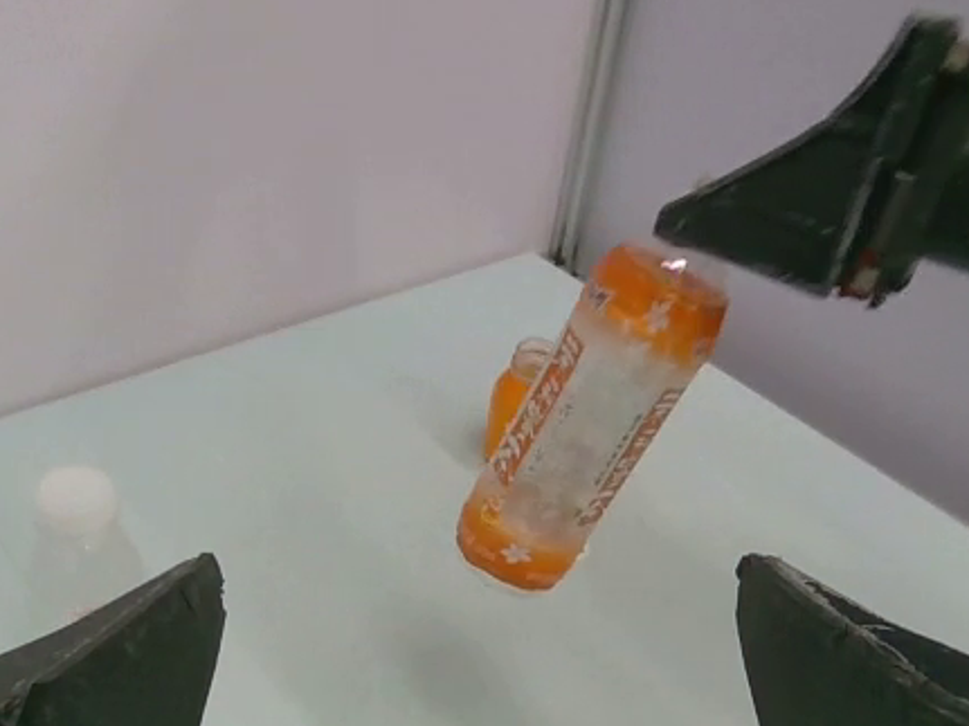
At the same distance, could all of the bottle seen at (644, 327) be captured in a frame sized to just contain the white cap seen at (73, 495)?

no

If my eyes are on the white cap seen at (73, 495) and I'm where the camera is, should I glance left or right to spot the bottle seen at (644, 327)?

right

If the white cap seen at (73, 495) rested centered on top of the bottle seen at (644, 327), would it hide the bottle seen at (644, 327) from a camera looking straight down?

no

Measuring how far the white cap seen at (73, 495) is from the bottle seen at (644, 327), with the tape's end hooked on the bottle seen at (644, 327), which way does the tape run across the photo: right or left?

left

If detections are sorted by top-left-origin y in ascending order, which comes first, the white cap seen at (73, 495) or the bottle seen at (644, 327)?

the bottle

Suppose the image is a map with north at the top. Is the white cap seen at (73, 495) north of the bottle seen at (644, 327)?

no

